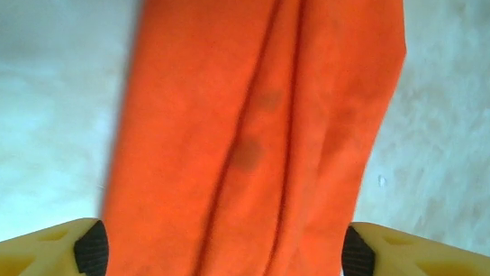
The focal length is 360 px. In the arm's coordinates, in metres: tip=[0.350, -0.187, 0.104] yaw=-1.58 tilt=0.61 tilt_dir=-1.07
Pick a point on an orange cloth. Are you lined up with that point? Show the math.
Orange cloth: pixel (268, 58)
Spot straight below the gripper: (129, 154)
Gap right in the picture ≈ 0.076 m
Gap up in the picture ≈ 0.045 m
Picture right, in the arm's axes = (cos(yaw), sin(yaw)) = (cos(-1.58), sin(-1.58)) = (-0.009, -1.000)
Picture up, in the arm's axes = (-sin(yaw), cos(yaw)) = (1.000, -0.009)
Move = gap right × picture right + gap up × picture up = 0.076 × (-0.009, -1.000) + 0.045 × (1.000, -0.009) = (0.044, -0.076) m
Target = tip + move = (0.350, -0.187) + (0.044, -0.076) = (0.394, -0.263) m
Length of the move = √(0.044² + (-0.076)²) = 0.088 m
Lined up (within 0.02 m)? 0.088 ≥ 0.02, so no
